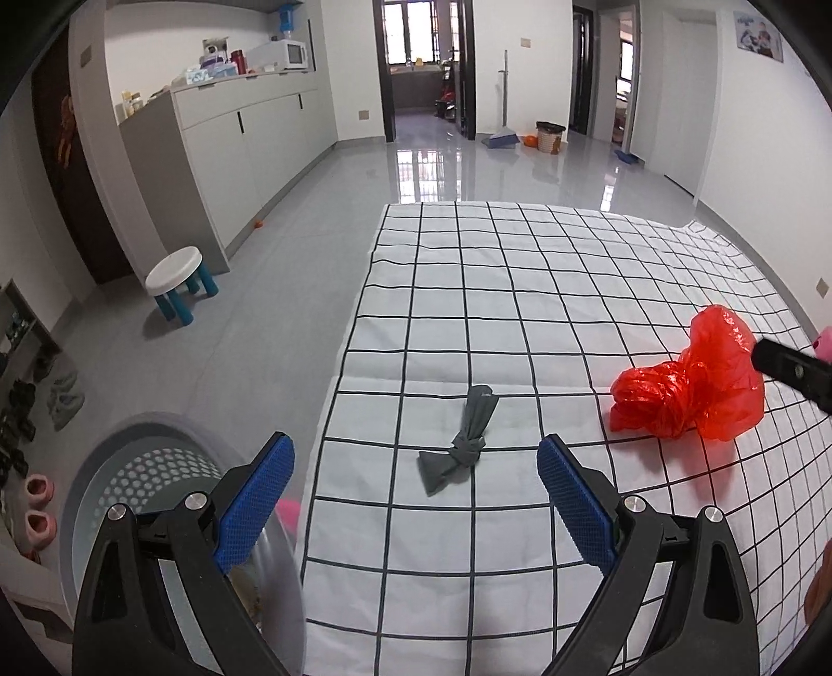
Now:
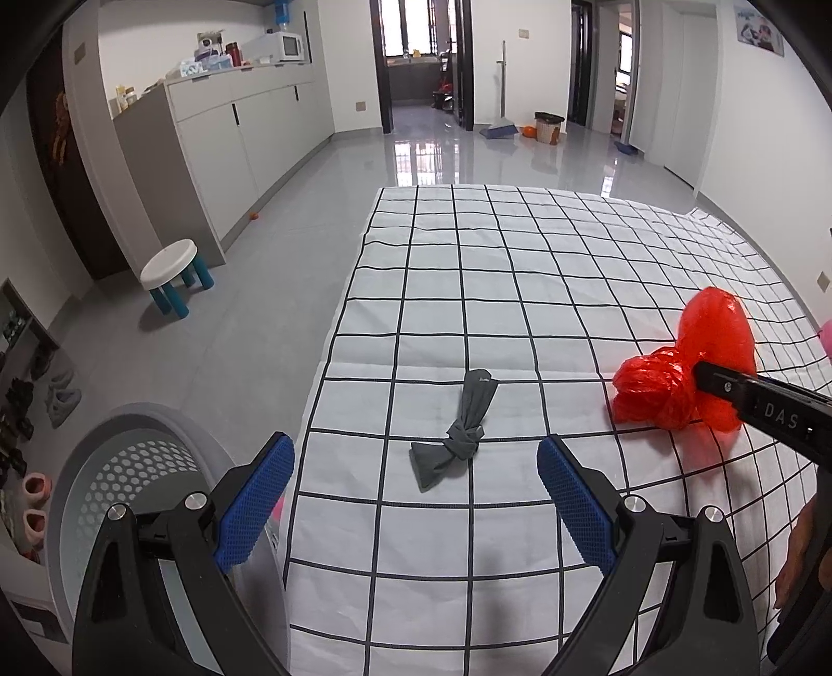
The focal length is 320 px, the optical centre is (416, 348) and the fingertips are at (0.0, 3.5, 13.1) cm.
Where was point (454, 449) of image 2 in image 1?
[458, 457]
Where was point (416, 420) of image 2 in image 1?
[423, 430]
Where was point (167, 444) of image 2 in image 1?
[183, 451]
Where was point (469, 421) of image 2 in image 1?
[472, 432]
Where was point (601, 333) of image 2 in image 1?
[596, 349]
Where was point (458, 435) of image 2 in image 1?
[462, 445]
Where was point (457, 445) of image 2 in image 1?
[461, 454]
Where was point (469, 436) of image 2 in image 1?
[472, 446]
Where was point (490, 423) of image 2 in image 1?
[491, 433]
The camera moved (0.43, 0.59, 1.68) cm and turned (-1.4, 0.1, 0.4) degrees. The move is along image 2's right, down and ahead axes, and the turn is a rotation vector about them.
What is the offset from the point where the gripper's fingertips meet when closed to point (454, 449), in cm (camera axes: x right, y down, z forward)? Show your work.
Same point in image 1: (458, 457)
Lens distortion: small
With the camera's turn undone = (458, 457) rotated by (1.4, -0.1, -0.4) degrees = (458, 448)
Parallax in x = 458 - 454 = 4 px, too small to triangulate
Depth by eye: about 16.0 cm
Right of the camera: about 2.0 cm
Down from the camera: about 5.3 cm
Offset = (right, down, depth) - fingertips = (2.0, 5.3, 16.0) - (0.0, 3.5, 13.1) = (2.0, 1.8, 2.9) cm
If I closed now, would that point be between the fingertips? no
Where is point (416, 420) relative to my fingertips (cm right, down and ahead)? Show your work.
Same point in image 1: (423, 430)
Lens distortion: small
With the camera's turn undone = (423, 430) rotated by (1.4, -0.1, -0.4) degrees = (423, 422)
Parallax in x = 423 - 416 = 7 px, too small to triangulate
Depth by eye: about 18.1 cm
Right of the camera = (x - centre x) * depth / focal length = (416 - 416) * 18.1 / 320 = 0.0 cm
Down from the camera = (y - centre y) * depth / focal length = (420 - 348) * 18.1 / 320 = 4.1 cm
Offset = (right, down, depth) - fingertips = (0.0, 4.1, 18.1) - (0.0, 3.5, 13.1) = (0.0, 0.6, 5.0) cm
If I closed now, would that point be between the fingertips? no
